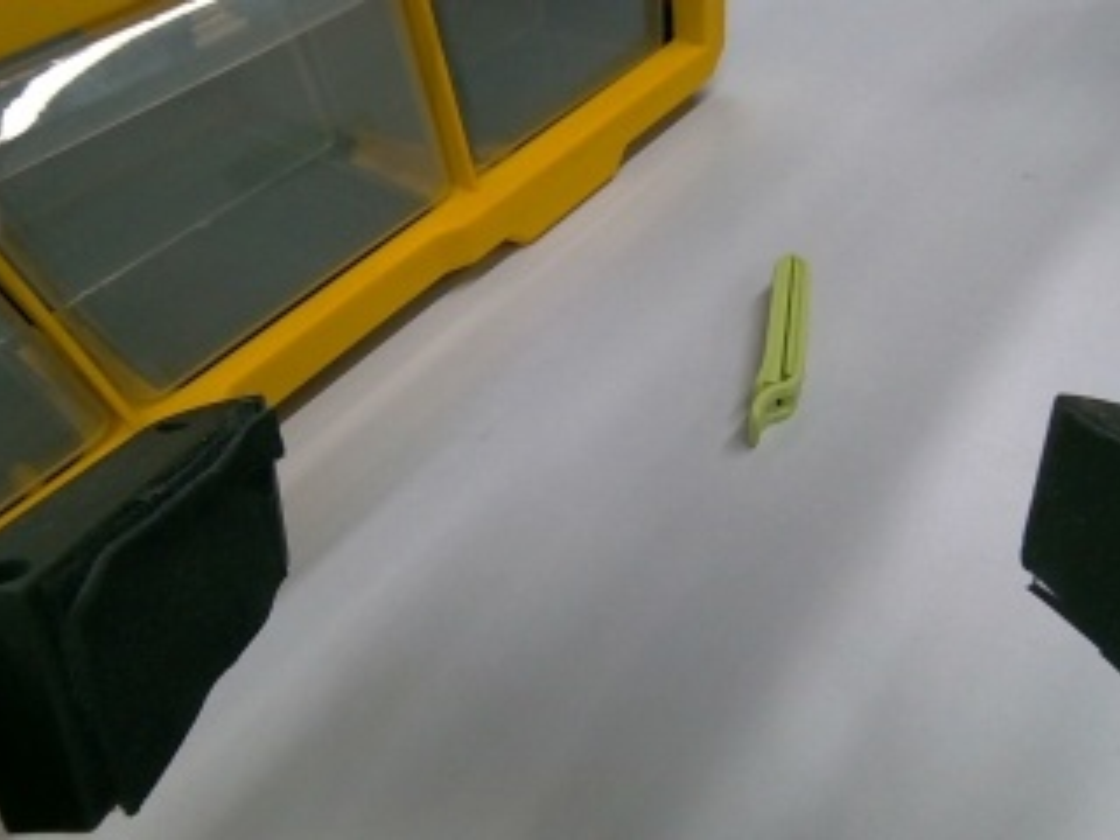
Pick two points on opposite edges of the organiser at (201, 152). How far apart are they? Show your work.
True size ≈ 10.9 cm
Edges: (16, 262), (410, 70)
Apparent size = √((410 - 16)² + (262 - 70)²) = 438 px
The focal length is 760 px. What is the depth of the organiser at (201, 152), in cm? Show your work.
Depth = focal length · true size / apparent size = 760 · 10.9 / 438 = 18.9 cm
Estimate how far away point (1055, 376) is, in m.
0.200
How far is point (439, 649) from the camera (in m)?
0.167
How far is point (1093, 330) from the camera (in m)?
0.209
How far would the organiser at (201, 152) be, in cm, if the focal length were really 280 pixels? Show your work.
Depth = focal length · true size / apparent size = 280 · 10.9 / 438 = 7.0 cm
